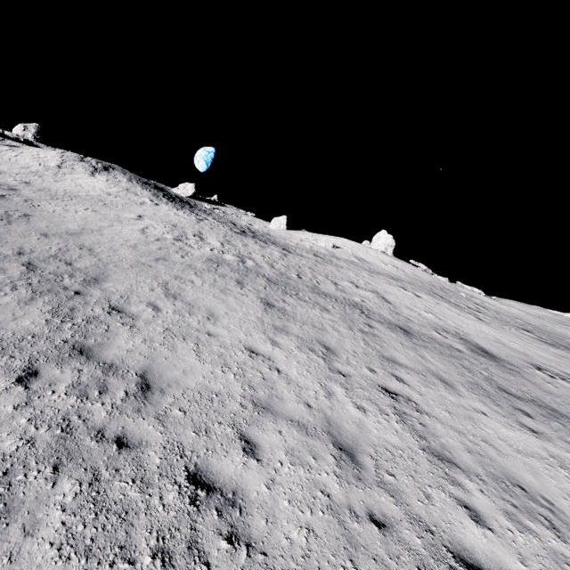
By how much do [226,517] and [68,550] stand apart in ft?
5.74

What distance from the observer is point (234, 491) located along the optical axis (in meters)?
4.22

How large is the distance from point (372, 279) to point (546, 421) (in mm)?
16737

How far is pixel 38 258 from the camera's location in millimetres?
9773

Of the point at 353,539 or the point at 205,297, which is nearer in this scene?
the point at 353,539

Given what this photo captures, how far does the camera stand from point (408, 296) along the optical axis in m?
22.0

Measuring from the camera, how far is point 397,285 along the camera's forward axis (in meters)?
25.0

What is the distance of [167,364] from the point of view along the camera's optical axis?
6.59 m

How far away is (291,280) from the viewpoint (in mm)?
16781

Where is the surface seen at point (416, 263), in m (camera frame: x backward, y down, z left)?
(-36.06, -2.76, -16.62)

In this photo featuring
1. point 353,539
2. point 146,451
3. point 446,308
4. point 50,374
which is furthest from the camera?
point 446,308

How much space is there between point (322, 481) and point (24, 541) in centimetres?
390

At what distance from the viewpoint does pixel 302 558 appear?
3.64 metres

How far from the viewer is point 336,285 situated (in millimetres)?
18750

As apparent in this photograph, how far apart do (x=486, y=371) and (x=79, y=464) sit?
43.8ft

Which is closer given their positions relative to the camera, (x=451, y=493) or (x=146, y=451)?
(x=146, y=451)

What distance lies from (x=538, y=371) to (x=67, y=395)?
57.7ft

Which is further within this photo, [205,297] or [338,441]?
[205,297]

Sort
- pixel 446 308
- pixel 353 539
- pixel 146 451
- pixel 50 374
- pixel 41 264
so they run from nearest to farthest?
pixel 353 539, pixel 146 451, pixel 50 374, pixel 41 264, pixel 446 308

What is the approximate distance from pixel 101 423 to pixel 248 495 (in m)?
2.62

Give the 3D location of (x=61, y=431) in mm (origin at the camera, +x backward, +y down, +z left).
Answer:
(-4305, 2213, 3370)

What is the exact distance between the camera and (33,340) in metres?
6.01

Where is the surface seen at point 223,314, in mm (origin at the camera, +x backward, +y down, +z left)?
(-10000, 1047, 2172)
